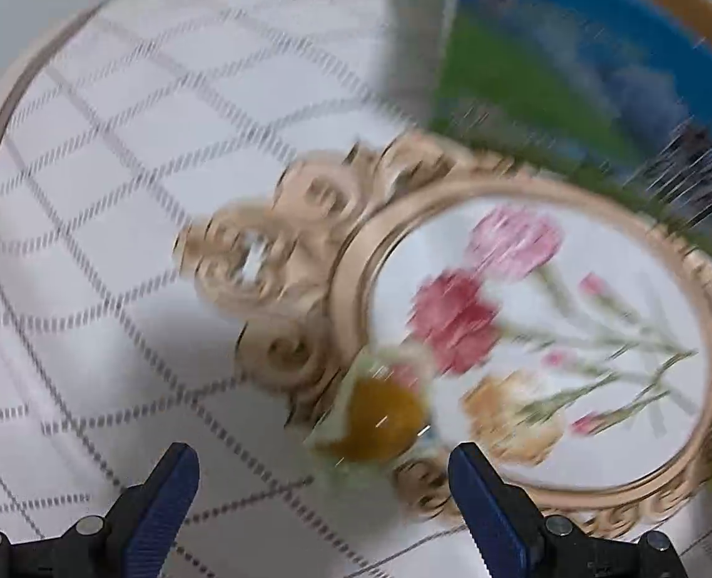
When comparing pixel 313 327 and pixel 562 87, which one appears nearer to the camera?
pixel 562 87

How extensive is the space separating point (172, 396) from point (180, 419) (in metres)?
0.011

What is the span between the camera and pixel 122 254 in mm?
165

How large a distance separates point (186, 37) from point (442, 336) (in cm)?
25.2

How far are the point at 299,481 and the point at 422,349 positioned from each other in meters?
0.080

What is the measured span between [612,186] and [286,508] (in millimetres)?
219

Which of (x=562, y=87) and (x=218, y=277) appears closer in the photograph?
(x=562, y=87)

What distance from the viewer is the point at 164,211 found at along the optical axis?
0.169m

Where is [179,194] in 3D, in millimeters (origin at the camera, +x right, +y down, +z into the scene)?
(-86, -49, 171)

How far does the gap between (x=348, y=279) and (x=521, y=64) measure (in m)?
0.117

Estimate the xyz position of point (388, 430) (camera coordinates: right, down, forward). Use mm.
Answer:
(15, 59, 152)

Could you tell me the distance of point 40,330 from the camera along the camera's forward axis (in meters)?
0.156

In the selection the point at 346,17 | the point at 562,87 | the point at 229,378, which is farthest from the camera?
the point at 346,17

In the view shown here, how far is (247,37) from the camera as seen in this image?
20.3 centimetres

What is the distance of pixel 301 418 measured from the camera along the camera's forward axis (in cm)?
15.7

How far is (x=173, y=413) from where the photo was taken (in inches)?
6.01

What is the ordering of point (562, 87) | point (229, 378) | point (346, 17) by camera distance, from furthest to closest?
point (346, 17)
point (229, 378)
point (562, 87)

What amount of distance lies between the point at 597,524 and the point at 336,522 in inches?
5.69

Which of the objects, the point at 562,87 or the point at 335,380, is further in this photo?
the point at 335,380

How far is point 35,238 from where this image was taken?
0.166m

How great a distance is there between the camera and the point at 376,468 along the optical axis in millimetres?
154

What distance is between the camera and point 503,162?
17.3cm

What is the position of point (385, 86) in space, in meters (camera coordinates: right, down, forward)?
(0.019, -0.113, 0.192)
